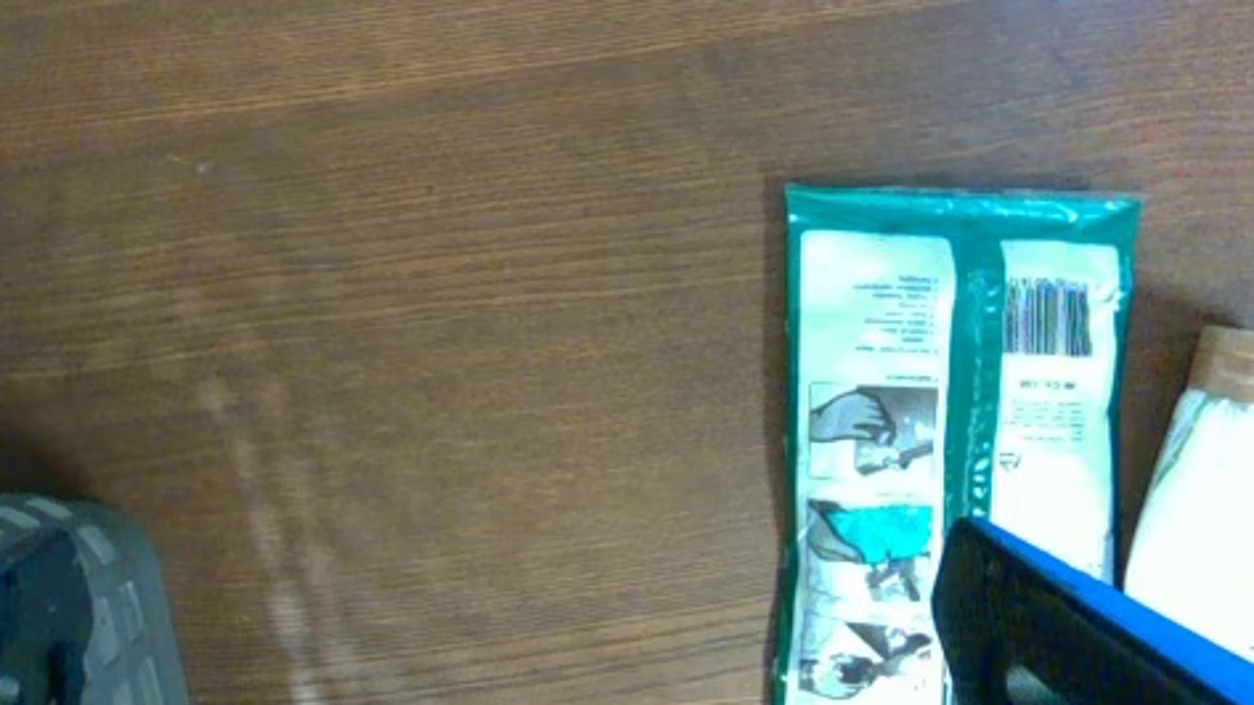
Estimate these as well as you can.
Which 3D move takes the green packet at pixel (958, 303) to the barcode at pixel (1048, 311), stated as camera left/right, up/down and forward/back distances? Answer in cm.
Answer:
Right by 3.6 cm / down by 0.3 cm / back by 0.1 cm.
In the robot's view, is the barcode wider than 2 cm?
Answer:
Yep.
